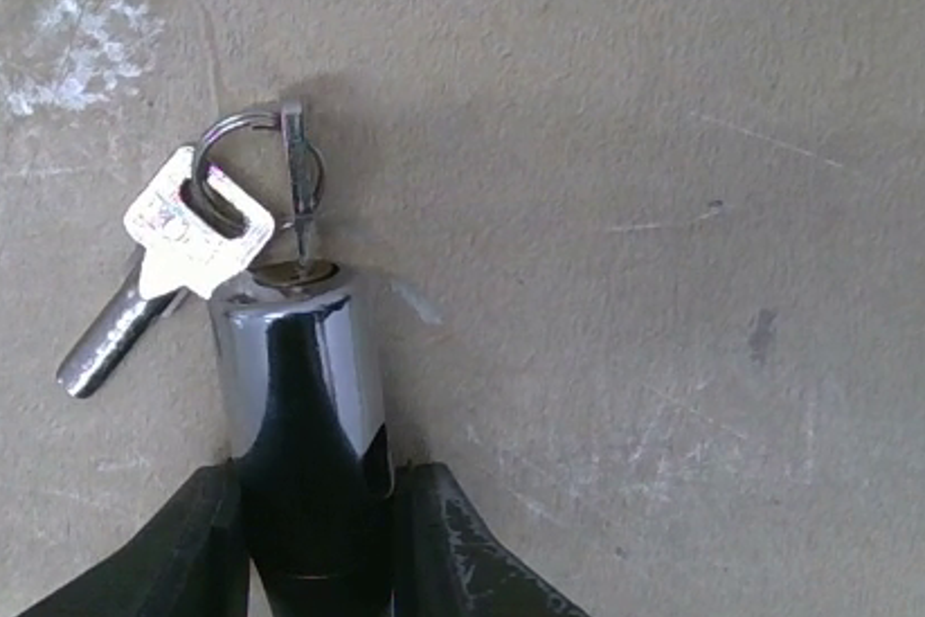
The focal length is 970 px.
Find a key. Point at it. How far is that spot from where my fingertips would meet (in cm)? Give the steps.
Where the fingertips would meet: at (329, 484), depth ≈ 14.8 cm
Key: at (190, 260), depth ≈ 13.9 cm
Ahead = object depth - fingertip depth = 13.9 - 14.8 = -0.9 cm
Right of the fingertips ≈ -2.0 cm
Down from the fingertips ≈ -3.4 cm
Straight-line distance = √(ahead² + right² + down²) = √((-0.9)² + (-2.0)² + (-3.4)²) = 4.0 cm
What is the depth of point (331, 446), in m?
0.131
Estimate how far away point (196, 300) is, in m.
0.142
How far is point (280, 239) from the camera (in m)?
0.140
